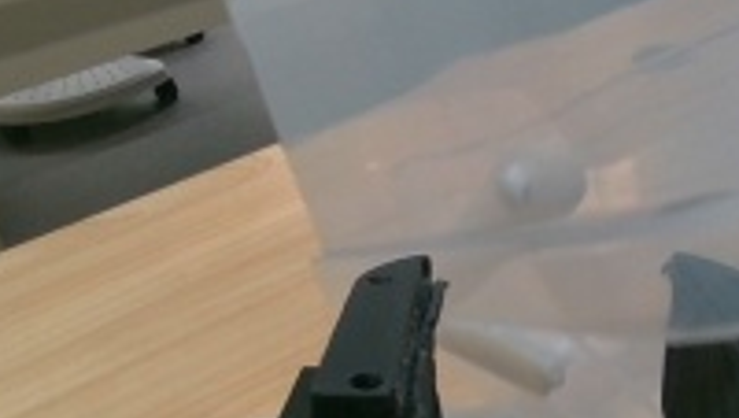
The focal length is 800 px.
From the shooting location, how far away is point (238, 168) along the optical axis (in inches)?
19.77

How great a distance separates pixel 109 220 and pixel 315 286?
149 millimetres

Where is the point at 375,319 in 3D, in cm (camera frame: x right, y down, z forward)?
(0.1, 1.3, 9.0)

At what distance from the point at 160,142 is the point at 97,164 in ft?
0.44

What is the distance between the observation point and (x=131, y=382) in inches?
14.28

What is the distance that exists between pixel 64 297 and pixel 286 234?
11.4 centimetres

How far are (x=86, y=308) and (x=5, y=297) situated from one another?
1.96 inches

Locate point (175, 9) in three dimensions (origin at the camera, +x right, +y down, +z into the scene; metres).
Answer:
(-0.316, -0.329, 1.409)

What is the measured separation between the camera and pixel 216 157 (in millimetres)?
1716

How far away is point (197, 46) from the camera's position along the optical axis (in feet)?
7.22

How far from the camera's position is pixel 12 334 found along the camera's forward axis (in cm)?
40.4

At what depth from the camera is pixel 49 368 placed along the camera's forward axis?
0.38 meters

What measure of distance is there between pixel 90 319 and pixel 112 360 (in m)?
0.04

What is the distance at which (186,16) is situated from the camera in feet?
4.67

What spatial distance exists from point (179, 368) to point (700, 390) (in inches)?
12.02

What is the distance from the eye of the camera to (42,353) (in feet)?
1.27

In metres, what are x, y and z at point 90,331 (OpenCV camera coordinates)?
(-0.131, 0.059, 0.396)

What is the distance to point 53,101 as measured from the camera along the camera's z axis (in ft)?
5.96
